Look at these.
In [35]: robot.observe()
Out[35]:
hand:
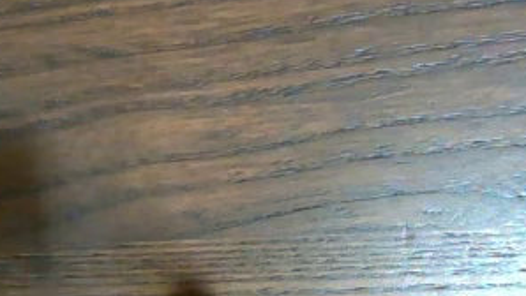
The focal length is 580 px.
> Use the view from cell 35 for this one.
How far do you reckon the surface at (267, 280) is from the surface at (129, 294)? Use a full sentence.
The vector from the surface at (267, 280) to the surface at (129, 294) has a length of 2.4 centimetres.
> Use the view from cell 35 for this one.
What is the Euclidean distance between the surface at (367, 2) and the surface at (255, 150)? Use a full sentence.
From the surface at (367, 2) to the surface at (255, 150) it is 2.7 centimetres.
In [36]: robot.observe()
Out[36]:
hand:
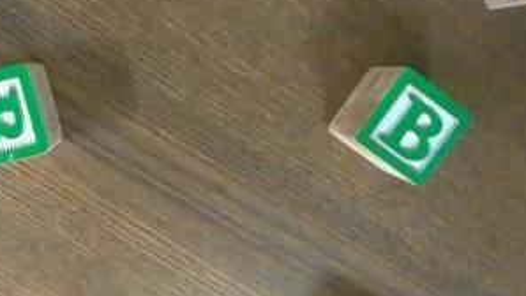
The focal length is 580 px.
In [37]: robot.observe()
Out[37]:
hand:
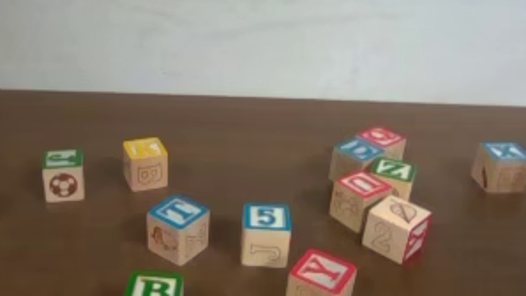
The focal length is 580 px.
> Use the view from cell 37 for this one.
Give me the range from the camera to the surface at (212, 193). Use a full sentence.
From the look of it, the surface at (212, 193) is 45.6 centimetres from the camera.
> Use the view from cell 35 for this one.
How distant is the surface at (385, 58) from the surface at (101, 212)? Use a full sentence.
The direct distance between the surface at (101, 212) and the surface at (385, 58) works out to 5.0 centimetres.
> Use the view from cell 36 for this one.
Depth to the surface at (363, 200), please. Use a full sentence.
The estimated depth of the surface at (363, 200) from the camera is 23.5 centimetres.
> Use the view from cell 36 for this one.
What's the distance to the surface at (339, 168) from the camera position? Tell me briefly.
The surface at (339, 168) sits 23.2 centimetres from the camera.
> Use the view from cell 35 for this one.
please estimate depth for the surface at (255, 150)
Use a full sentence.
The picture puts the surface at (255, 150) at a depth of 9.1 centimetres.
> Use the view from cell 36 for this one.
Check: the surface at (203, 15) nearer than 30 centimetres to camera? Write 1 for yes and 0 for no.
1
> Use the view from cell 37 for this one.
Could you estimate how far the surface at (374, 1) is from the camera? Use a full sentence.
The camera is separated from the surface at (374, 1) by 59.1 centimetres.
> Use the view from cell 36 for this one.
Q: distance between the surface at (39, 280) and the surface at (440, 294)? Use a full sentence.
The surface at (440, 294) lies at a distance from the surface at (39, 280) of about 16.3 centimetres.
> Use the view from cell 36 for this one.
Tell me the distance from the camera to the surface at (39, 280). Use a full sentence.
From the lens, the surface at (39, 280) is about 21.5 centimetres away.
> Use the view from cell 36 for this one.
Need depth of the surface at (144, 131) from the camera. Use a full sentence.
From where the picture was taken, the surface at (144, 131) is about 21.5 centimetres away.
